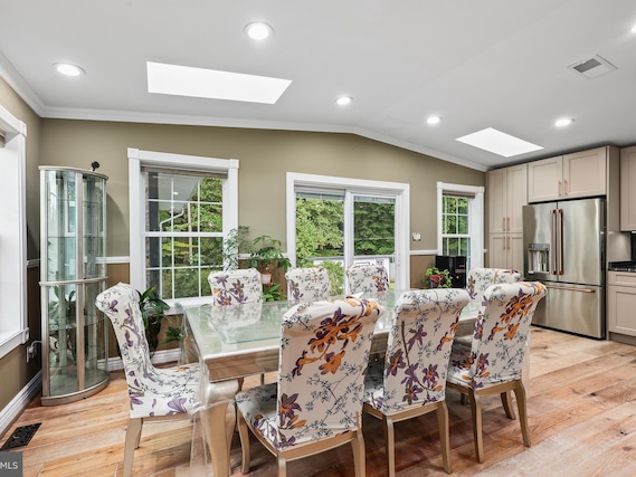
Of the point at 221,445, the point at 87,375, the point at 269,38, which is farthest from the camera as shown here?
the point at 87,375

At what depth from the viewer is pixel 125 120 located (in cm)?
320

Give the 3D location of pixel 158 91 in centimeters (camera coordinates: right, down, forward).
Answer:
(-135, -124, 286)

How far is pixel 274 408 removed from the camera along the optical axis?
5.49 feet

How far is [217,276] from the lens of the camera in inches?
110

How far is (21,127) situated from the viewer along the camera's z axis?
246 cm

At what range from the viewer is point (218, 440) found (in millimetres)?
1504

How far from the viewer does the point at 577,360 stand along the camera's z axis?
3.62 metres

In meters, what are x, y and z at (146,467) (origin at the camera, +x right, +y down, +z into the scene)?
(-0.95, 1.27, 1.87)

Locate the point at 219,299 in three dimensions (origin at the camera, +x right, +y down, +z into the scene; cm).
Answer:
(-80, 50, 276)

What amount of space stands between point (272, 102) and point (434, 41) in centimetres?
151

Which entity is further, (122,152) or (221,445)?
(122,152)

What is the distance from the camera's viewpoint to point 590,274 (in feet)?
14.1

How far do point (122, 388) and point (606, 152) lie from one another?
18.6 feet

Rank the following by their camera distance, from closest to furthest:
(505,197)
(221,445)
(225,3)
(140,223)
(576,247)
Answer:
(221,445) < (225,3) < (140,223) < (576,247) < (505,197)

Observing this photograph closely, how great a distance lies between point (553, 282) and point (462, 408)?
293 centimetres

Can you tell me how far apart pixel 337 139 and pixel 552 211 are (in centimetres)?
294

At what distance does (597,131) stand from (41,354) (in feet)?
19.2

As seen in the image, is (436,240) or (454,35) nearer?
(454,35)

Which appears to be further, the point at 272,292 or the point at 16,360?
the point at 272,292

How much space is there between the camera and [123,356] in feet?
5.47

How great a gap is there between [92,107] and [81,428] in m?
2.60

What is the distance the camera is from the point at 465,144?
463 cm
